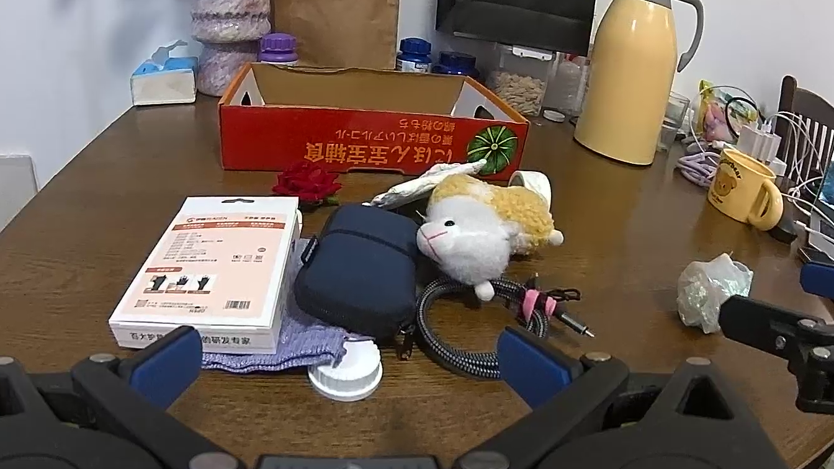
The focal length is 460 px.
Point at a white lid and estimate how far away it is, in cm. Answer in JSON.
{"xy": [355, 376], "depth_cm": 22.8}
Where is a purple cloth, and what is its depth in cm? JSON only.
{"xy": [307, 340], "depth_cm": 23.7}
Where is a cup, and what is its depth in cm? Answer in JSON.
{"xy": [744, 192], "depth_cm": 45.0}
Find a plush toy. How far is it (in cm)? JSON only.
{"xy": [476, 225], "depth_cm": 28.5}
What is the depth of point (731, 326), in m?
0.139
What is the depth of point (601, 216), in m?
0.444
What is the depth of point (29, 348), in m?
0.230
